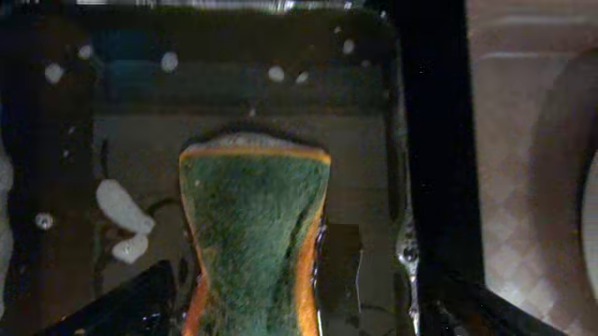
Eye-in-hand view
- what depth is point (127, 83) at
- 0.125 m.
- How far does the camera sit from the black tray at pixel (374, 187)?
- 0.133 m.
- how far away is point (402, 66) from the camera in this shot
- 0.137 m.
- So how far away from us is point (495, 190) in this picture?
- 0.146 m.
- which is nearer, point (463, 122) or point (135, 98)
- Point (463, 122).
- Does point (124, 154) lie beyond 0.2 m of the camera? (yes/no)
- No.
